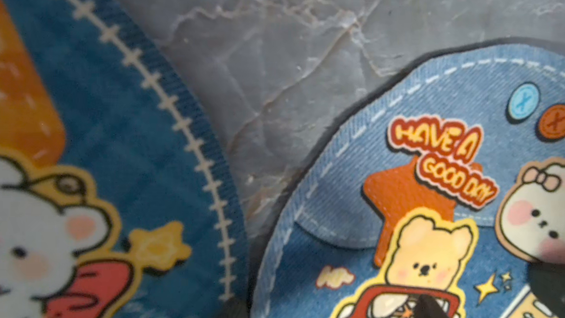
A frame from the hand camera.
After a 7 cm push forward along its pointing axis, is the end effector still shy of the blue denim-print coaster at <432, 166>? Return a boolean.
false
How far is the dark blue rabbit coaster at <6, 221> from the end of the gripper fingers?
7.9 cm
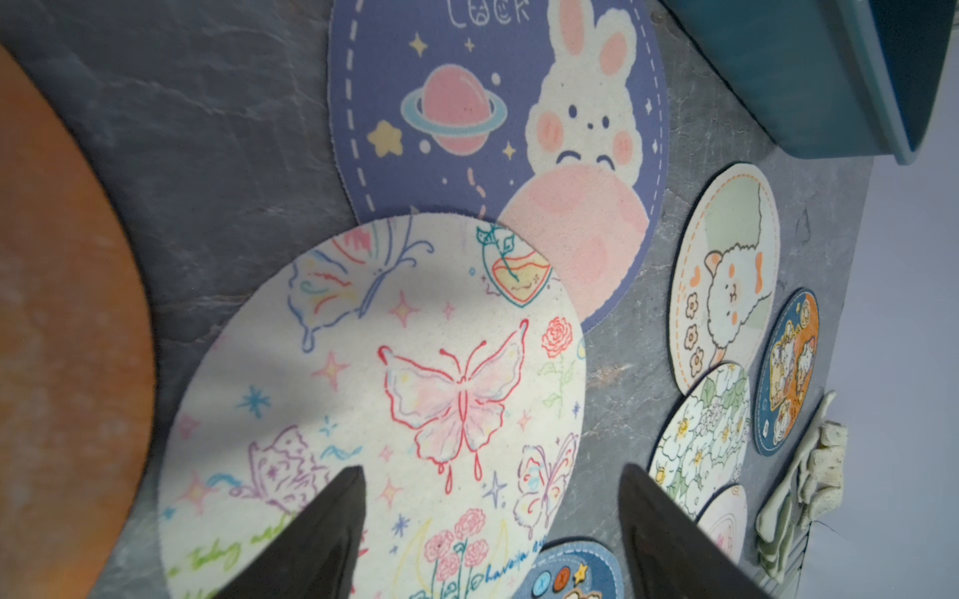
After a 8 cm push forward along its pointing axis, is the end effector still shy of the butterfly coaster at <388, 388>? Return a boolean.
false
